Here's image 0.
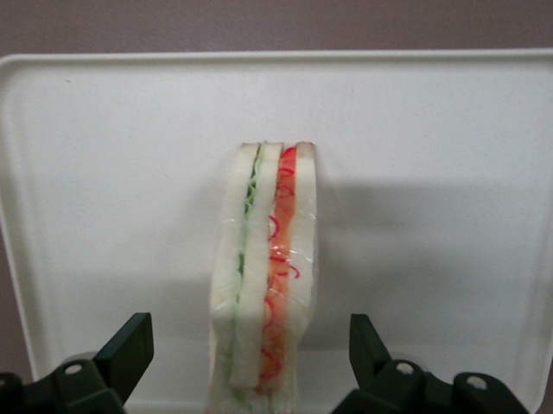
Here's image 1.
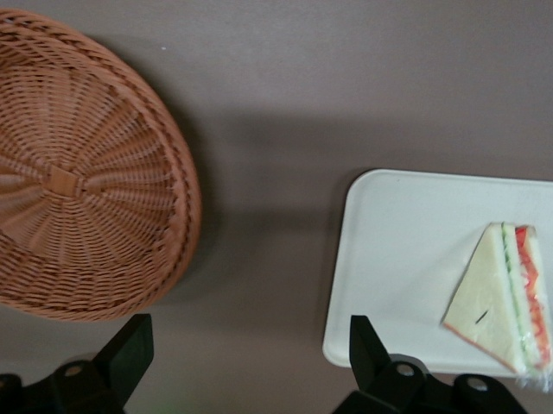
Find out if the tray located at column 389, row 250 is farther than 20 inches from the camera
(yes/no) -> no
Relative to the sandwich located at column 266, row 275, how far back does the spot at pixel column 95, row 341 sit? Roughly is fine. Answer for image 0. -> The spot at pixel column 95, row 341 is 4 inches farther back.
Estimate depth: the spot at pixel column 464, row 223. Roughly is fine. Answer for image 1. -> The camera is 14 inches from the spot at pixel column 464, row 223.
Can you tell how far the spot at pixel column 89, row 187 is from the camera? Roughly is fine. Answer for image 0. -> I'd say 9 inches.
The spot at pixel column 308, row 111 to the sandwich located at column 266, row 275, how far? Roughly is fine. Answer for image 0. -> I'd say 4 inches.
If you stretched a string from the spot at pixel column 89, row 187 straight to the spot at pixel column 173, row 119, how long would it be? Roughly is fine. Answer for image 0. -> Roughly 3 inches in a straight line.
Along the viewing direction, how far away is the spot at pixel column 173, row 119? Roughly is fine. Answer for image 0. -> Close to 8 inches.
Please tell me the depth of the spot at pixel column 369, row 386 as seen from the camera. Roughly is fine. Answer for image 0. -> Depth: 4 inches.
